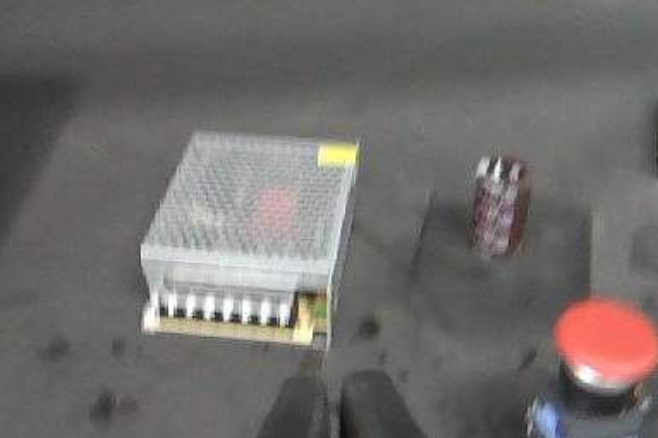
Query: Is the red button sitting left or right of the fingertips?
Result: Right.
Query: What is the forward (approach-axis) distance from the jaw tips to the red button?
Result: Roughly 18 cm.
